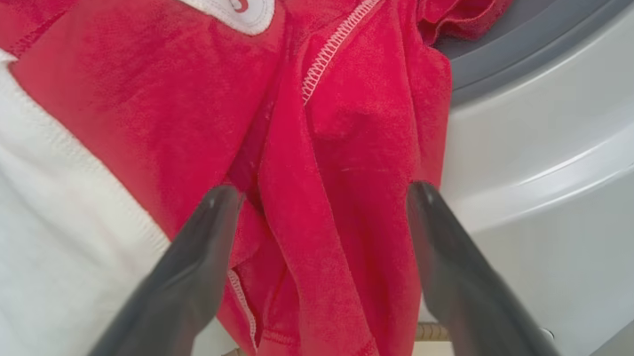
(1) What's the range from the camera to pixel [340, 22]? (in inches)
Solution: About 7.6 inches.
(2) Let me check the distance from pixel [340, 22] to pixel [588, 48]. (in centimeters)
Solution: About 11.9 centimeters.
